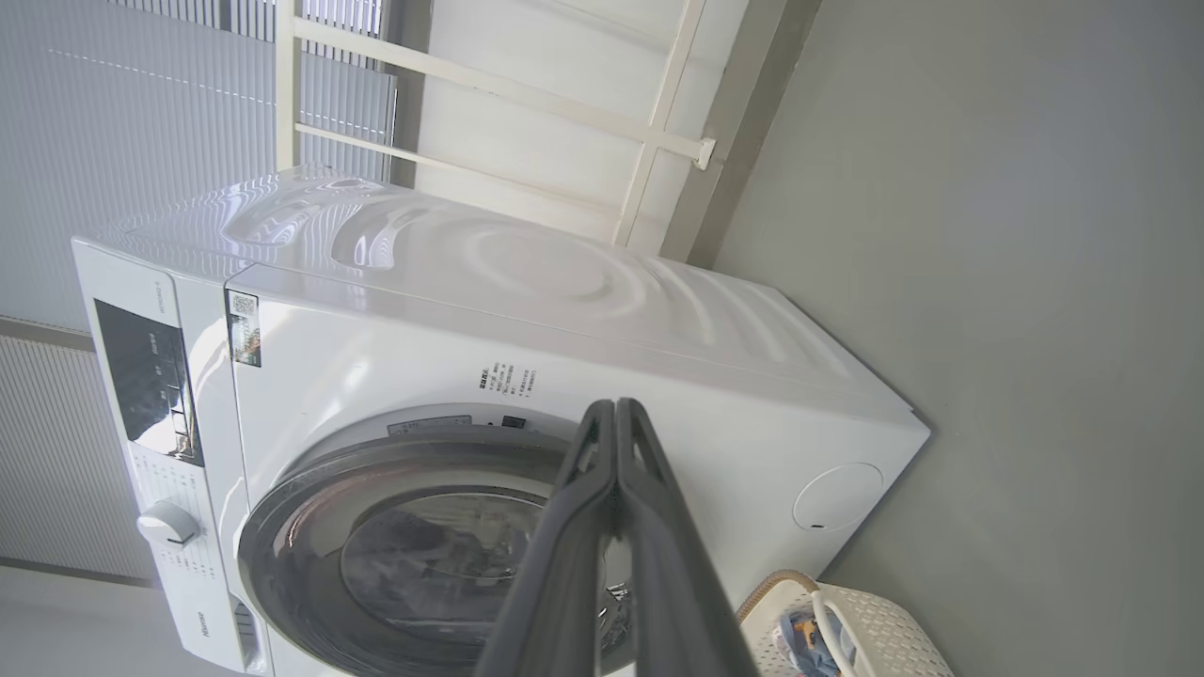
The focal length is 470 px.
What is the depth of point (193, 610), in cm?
52.8
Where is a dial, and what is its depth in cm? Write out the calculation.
Position in the image: (166, 523)
Edge pixels: (149, 508), (184, 543)
Span in the image = √((184 - 149)² + (543 - 508)²) = 49 px
True span ≈ 4.8 cm
Depth = focal length × true span / span in the image = 470 × 4.8 / 49 = 46.0 cm
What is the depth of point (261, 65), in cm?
98.8
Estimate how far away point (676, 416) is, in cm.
41.0
